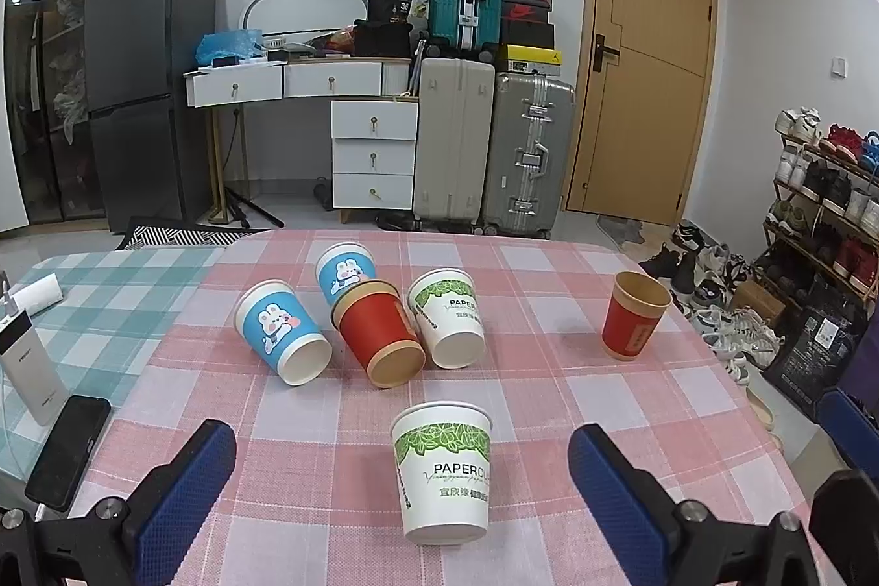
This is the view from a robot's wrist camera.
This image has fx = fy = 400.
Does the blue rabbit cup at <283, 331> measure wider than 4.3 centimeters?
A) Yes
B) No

A

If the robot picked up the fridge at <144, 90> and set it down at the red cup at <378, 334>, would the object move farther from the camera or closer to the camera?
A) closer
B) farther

A

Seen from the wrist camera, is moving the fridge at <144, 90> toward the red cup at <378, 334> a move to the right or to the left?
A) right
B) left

A

